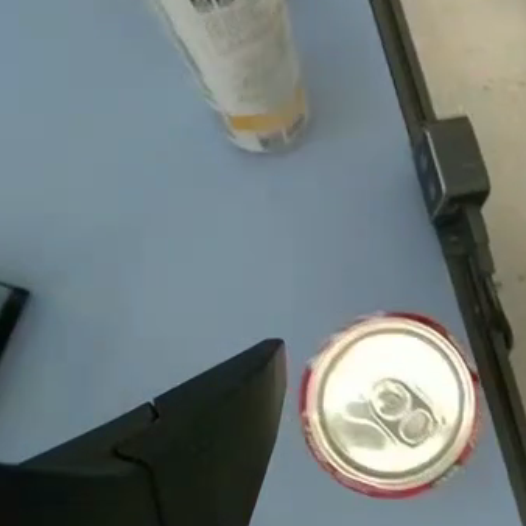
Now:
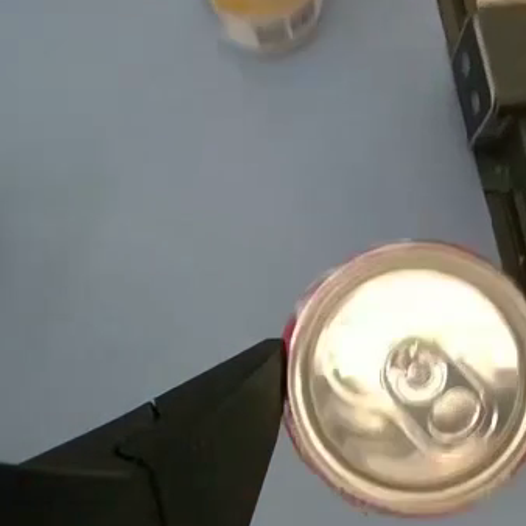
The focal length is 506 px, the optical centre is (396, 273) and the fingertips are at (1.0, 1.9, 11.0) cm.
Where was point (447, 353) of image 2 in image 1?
[410, 387]
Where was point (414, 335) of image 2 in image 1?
[389, 376]
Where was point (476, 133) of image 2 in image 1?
[434, 213]
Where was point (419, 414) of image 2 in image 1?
[393, 427]
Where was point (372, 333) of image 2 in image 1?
[361, 375]
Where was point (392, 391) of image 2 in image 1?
[376, 412]
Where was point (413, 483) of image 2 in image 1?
[386, 476]
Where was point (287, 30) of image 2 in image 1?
[283, 137]
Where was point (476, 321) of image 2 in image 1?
[430, 365]
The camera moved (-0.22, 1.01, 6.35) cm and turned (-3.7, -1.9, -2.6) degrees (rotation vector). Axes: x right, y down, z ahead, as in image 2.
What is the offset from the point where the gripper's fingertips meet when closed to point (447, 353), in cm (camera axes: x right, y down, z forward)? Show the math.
Same point in image 1: (410, 387)
Lens distortion: small
With the camera's turn undone = (410, 387) rotated by (3.7, 1.9, 2.6) degrees = (422, 354)
Parallax in x = 422 - 447 = -25 px
Pixels from centre = 422 - 396 = 26 px
Depth = (focal length · move right - pixels from centre · move ahead) / parallax = (506 · (-0.22) - 26 · 6.35) / (-25) = (-111.32 - 165.1) / (-25) = -276.42 / (-25) = 11.1 cm
Right of the camera = (x - centre x) · depth / focal length = (447 - 396) · 11.1 / 506 = 1.1 cm
Down from the camera = (y - centre y) · depth / focal length = (353 - 273) · 11.1 / 506 = 1.8 cm
Offset = (right, down, depth) - fingertips = (1.1, 1.8, 11.1) - (1.0, 1.9, 11.0) = (0.1, -0.1, 0.1) cm
Between the fingers? yes
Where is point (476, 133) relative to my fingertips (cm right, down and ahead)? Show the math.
Same point in image 1: (434, 213)
Lens distortion: small
With the camera's turn undone = (434, 213) rotated by (3.7, 1.9, 2.6) degrees = (455, 182)
Parallax in y = 182 - 133 = 49 px
Pixels from centre = 182 - 273 = -91 px
Depth = (focal length · move down - pixels from centre · move ahead) / parallax = (506 · 1.01 - (-91) · 6.35) / 49 = (511.06 - (-577.85)) / 49 = 1088.91 / 49 = 22.2 cm
Right of the camera = (x - centre x) · depth / focal length = (476 - 396) · 22.2 / 506 = 3.5 cm
Down from the camera = (y - centre y) · depth / focal length = (133 - 273) · 22.2 / 506 = -6.1 cm
Offset = (right, down, depth) - fingertips = (3.5, -6.1, 22.2) - (1.0, 1.9, 11.0) = (2.5, -8.0, 11.2) cm
Between the fingers? no
